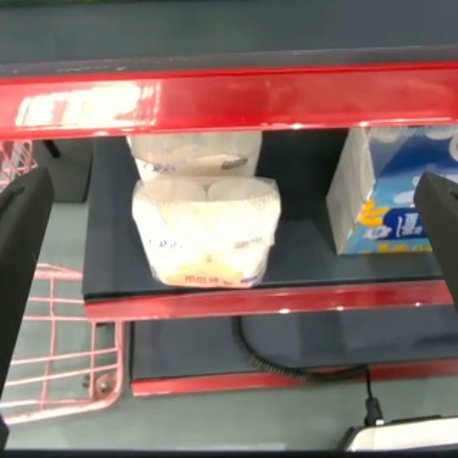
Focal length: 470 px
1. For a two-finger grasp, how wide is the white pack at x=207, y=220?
Roughly 14.7cm.
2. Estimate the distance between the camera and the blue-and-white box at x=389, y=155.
Estimated at 48.6cm.
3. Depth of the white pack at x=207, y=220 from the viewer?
51.3cm from the camera.
